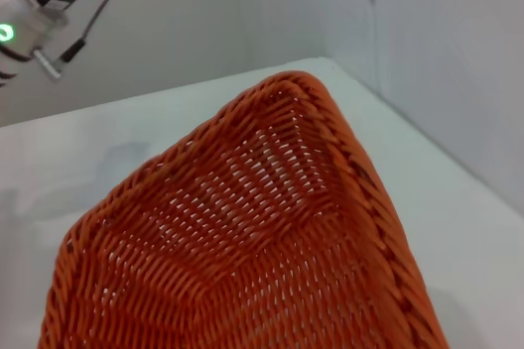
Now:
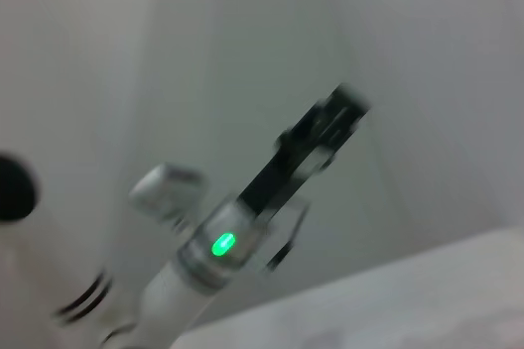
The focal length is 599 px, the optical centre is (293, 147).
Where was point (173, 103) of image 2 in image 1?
out of view
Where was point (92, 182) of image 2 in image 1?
out of view
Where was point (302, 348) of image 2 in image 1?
[111, 148]
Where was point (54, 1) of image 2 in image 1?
out of view
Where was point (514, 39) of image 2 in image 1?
out of view
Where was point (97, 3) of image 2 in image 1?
out of view
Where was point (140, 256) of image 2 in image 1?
out of view
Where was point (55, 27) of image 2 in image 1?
out of view
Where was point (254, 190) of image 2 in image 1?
out of view
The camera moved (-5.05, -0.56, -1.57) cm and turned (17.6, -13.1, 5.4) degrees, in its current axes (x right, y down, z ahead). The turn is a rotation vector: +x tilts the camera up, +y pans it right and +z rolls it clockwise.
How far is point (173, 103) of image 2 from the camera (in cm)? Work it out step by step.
Same point in image 1: out of view, so can't triangulate
Depth ≈ 95.0 cm
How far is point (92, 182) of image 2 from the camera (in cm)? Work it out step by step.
Same point in image 1: out of view, so can't triangulate
Depth ≈ 95.4 cm
